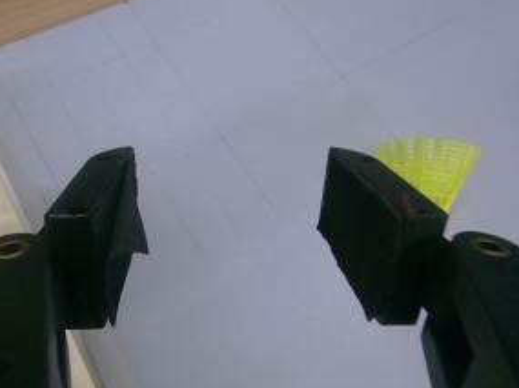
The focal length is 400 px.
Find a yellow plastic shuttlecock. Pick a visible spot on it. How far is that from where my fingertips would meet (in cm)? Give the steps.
Where the fingertips would meet: at (229, 187), depth ≈ 10.8 cm
Yellow plastic shuttlecock: at (434, 163), depth ≈ 24.9 cm
Ahead = object depth − fingertip depth = 24.9 − 10.8 = 14.1 cm
Right of the fingertips ≈ 13.6 cm
Down from the fingertips ≈ -2.2 cm
Straight-line distance = √(ahead² + right² + down²) = √(14.1² + 13.6² + (-2.2)²) = 19.7 cm
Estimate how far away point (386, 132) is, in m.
0.315
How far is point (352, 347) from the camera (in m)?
0.253
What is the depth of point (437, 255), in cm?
7.9
